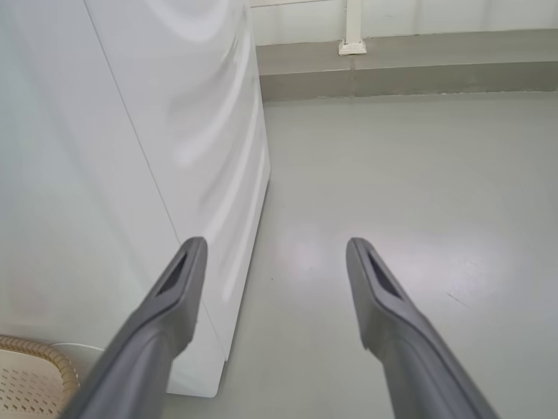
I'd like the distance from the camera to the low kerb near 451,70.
Estimated at 0.886 meters.

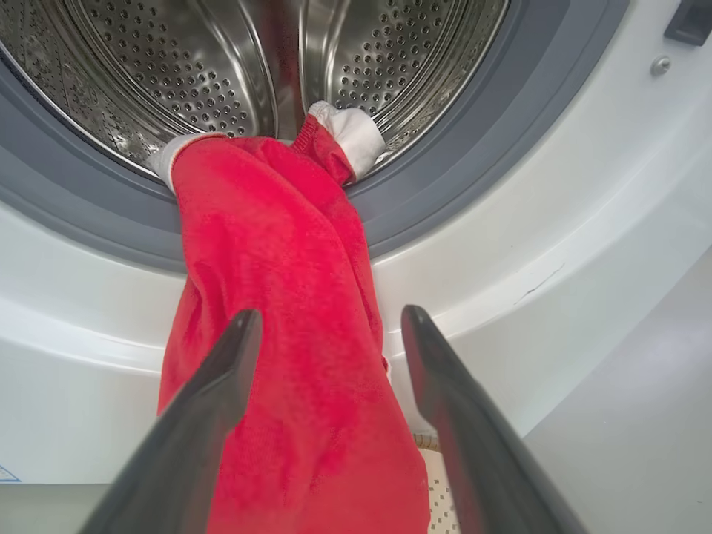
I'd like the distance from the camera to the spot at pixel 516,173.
Estimated at 0.205 meters.

